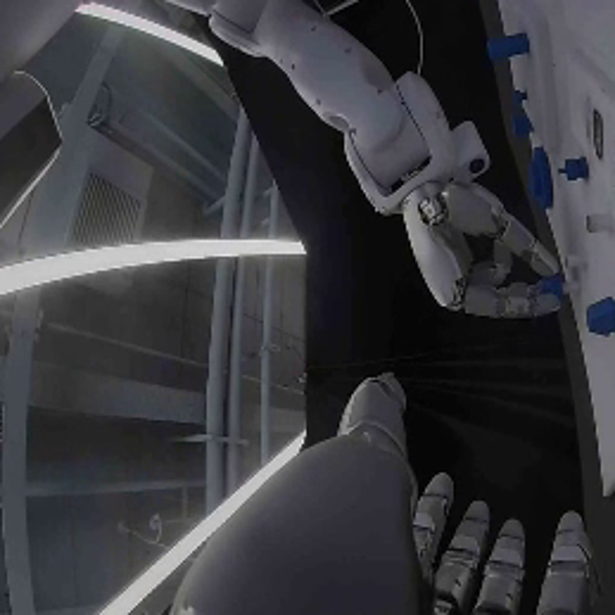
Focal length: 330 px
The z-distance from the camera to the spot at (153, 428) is 2.0 m.
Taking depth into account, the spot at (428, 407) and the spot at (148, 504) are 1.9 m apart.
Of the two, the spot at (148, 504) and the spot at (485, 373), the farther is the spot at (148, 504).
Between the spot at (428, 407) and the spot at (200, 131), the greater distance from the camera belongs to the spot at (200, 131).
